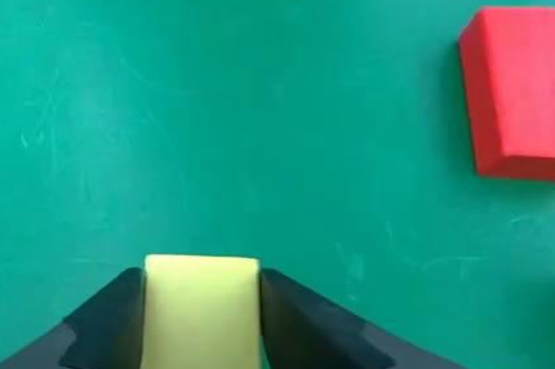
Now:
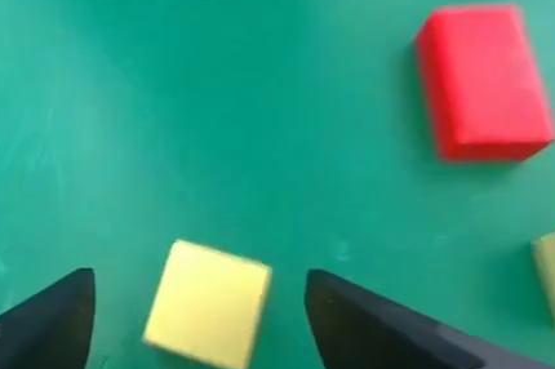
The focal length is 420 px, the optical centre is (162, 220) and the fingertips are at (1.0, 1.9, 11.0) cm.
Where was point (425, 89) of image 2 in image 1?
[464, 95]
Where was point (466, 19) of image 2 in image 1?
[520, 19]
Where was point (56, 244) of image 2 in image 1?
[42, 231]
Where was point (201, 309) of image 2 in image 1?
[195, 319]
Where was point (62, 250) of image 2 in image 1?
[49, 238]
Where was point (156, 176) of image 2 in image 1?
[158, 165]
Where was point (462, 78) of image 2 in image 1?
[510, 83]
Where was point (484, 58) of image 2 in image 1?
[537, 64]
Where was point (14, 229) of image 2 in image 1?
[0, 211]
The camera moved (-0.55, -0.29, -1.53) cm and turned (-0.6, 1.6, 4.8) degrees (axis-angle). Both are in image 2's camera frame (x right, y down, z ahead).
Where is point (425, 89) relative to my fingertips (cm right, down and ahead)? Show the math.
Match in image 1: (464, 95)
Lens distortion: small
Without the rotation = (464, 95) rotated by (0.6, -1.6, -4.8) degrees = (436, 69)
Shift in y = 69 - 89 = -20 px
Pixels from centre = 69 - 220 = -151 px
Depth = (focal length * move down - pixels from centre * move ahead) / shift = (420 * (-0.29) - (-151) * (-1.53)) / (-20) = (-121.8 - 231.03) / (-20) = -352.83 / (-20) = 17.6 cm
Right of the camera ≈ 11.2 cm
Down from the camera ≈ -5.6 cm
Offset = (right, down, depth) - fingertips = (11.2, -5.6, 17.6) - (1.0, 1.9, 11.0) = (10.2, -7.5, 6.6) cm
If I closed now, would that point be between the fingertips? no
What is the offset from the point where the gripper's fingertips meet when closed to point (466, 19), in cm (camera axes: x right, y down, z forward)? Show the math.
Match in image 1: (520, 19)
Lens distortion: small
Without the rotation = (520, 19) rotated by (0.6, -1.6, -4.8) degrees = (484, -10)
Shift in y = -10 - 19 = -29 px
Pixels from centre = -10 - 220 = -230 px
Depth = (focal length * move down - pixels from centre * move ahead) / shift = (420 * (-0.29) - (-230) * (-1.53)) / (-29) = (-121.8 - 351.9) / (-29) = -473.7 / (-29) = 16.3 cm
Right of the camera ≈ 12.0 cm
Down from the camera ≈ -7.9 cm
Offset = (right, down, depth) - fingertips = (12.0, -7.9, 16.3) - (1.0, 1.9, 11.0) = (11.0, -9.8, 5.3) cm
If I closed now, would that point be between the fingertips? no
